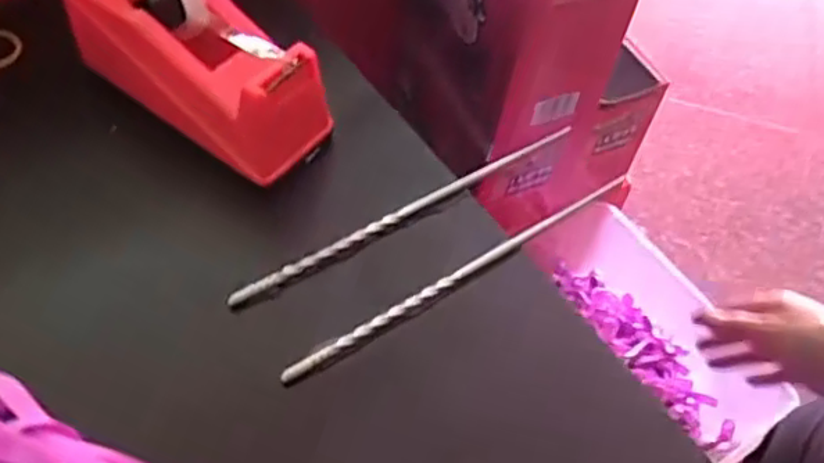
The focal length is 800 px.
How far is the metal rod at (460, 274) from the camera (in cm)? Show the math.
Endpoints: (280, 379), (625, 180)
Real size ≈ 20.5 cm
Size in pixels = √((625 − 280)² + (379 − 180)²) = 398 px
Depth = focal length × real size ÷ size in pixels = 800 × 20.5 ÷ 398 = 41.2 cm
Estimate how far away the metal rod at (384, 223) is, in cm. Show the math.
Endpoints: (226, 305), (570, 130)
Real size ≈ 20.9 cm
Size in pixels = √((570 − 226)² + (305 − 130)²) = 386 px
Depth = focal length × real size ÷ size in pixels = 800 × 20.9 ÷ 386 = 43.3 cm
